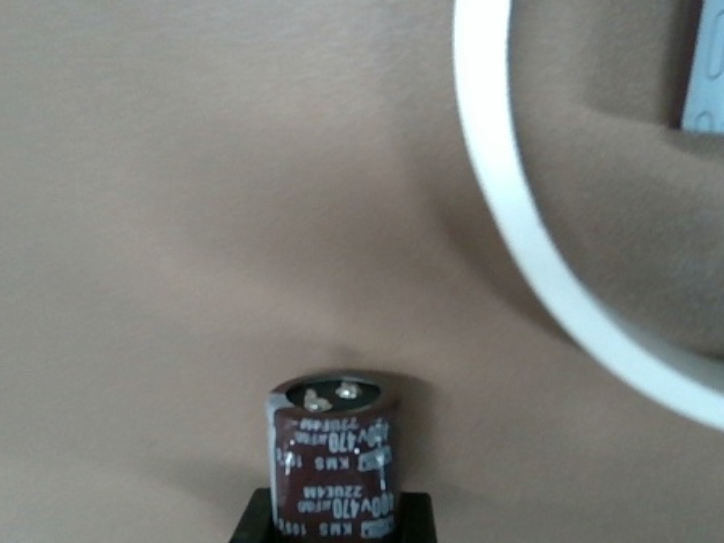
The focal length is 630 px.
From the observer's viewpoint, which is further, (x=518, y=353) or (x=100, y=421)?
(x=100, y=421)

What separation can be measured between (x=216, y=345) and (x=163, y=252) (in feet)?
0.087

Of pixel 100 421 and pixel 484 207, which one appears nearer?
pixel 484 207

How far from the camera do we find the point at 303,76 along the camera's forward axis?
0.455 feet

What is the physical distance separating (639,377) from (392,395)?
53 mm

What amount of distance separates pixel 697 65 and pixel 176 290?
0.401 feet

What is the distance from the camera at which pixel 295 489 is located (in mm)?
132

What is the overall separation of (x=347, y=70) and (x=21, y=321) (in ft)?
0.346

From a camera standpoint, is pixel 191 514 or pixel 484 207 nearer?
pixel 484 207

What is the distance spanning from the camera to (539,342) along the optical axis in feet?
0.480

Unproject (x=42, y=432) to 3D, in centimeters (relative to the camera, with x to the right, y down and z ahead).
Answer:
(-8.8, 4.5, 17.1)

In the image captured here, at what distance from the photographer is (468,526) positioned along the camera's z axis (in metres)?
0.162

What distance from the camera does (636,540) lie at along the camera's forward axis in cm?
15.6

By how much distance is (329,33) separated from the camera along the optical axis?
136 mm

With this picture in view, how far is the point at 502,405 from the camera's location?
0.152 m

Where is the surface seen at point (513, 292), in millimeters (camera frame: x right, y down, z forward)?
(35, 5, 144)

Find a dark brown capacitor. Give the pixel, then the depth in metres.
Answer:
(331, 524), 0.131 metres

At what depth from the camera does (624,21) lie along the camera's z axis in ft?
0.420
